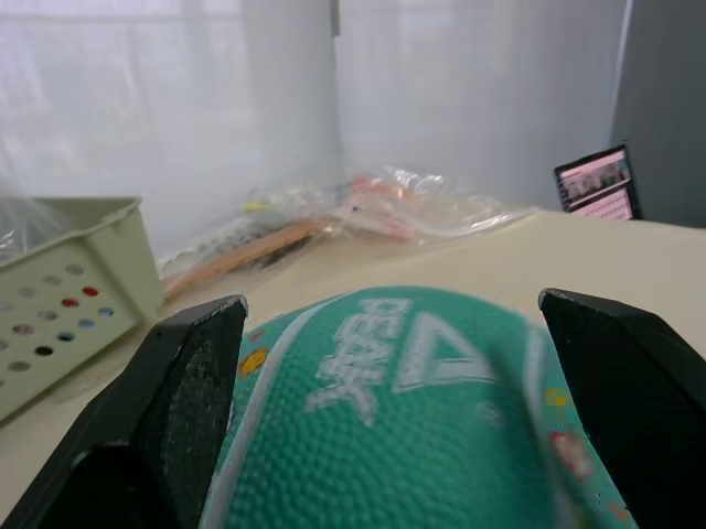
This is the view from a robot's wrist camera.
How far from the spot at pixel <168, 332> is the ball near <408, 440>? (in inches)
Just about 1.9 in.

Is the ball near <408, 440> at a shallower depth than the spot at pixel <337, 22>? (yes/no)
Yes

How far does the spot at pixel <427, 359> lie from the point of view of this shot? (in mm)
97 mm from the camera.

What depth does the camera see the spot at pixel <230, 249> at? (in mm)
It's 578 mm away.

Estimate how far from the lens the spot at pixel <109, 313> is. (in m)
It's about 0.376 m away.

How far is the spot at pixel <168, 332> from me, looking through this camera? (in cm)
The depth is 7.2 cm.

